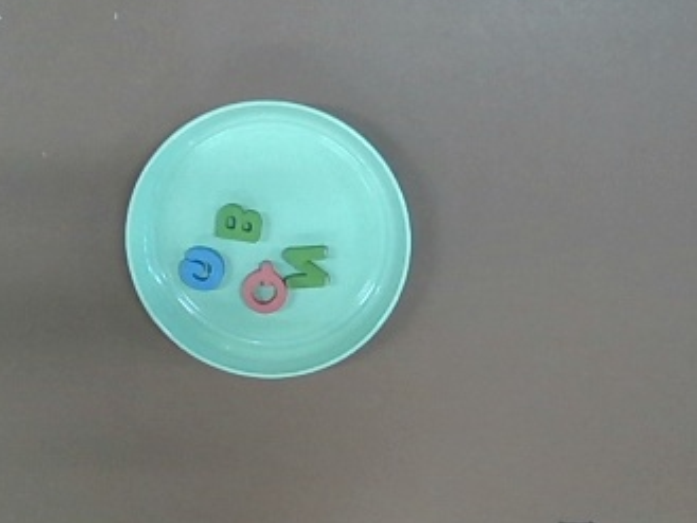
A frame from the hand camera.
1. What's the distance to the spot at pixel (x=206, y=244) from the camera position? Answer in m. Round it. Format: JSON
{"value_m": 0.60}
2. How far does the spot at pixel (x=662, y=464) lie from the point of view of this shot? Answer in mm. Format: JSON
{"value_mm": 637}
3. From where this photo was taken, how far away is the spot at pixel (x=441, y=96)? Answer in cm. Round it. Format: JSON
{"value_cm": 57}
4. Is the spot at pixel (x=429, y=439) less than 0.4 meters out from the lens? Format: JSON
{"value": false}
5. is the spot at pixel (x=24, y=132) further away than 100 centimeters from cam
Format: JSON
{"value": false}
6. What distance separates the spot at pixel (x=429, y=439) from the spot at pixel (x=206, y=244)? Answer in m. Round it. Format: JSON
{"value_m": 0.23}
